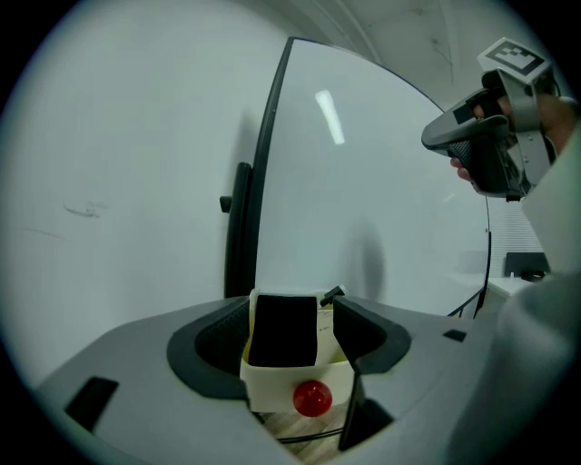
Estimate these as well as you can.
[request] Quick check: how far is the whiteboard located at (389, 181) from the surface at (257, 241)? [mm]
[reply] 259 millimetres
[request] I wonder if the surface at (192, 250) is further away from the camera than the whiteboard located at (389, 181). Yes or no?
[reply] no
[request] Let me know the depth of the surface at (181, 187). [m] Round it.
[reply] 0.19 metres
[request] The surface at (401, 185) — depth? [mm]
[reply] 224 millimetres
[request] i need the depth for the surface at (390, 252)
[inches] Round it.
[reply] 8 inches
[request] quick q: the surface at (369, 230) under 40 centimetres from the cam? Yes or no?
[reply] yes
